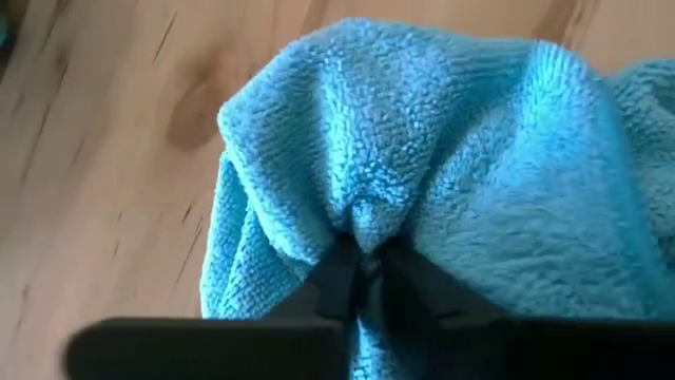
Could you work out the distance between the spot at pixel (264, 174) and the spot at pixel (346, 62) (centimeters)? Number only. 3.6
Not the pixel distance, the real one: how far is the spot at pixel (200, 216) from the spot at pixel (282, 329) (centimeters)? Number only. 9.1
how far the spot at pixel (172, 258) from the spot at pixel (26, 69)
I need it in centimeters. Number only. 7.8
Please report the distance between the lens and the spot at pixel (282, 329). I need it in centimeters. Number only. 3.5
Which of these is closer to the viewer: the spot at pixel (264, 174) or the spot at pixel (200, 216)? spot at pixel (264, 174)
